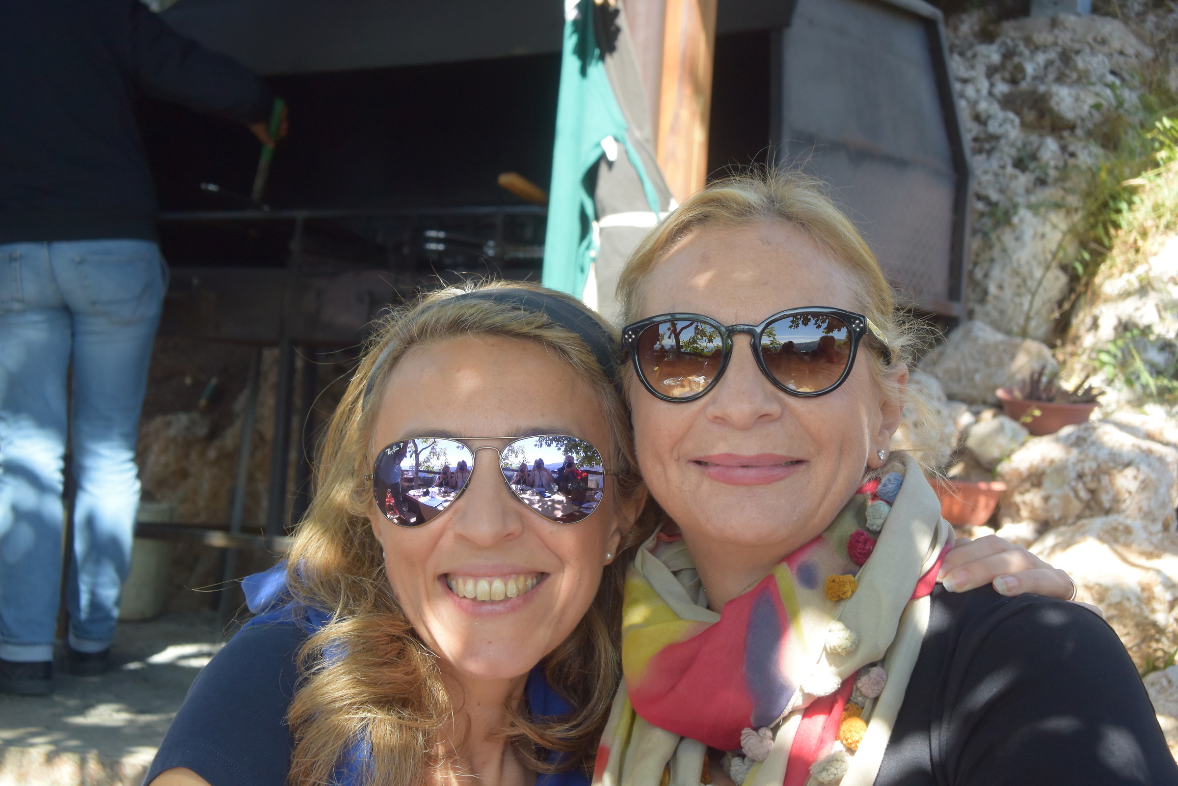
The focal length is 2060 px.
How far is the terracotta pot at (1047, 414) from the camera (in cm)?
405.0
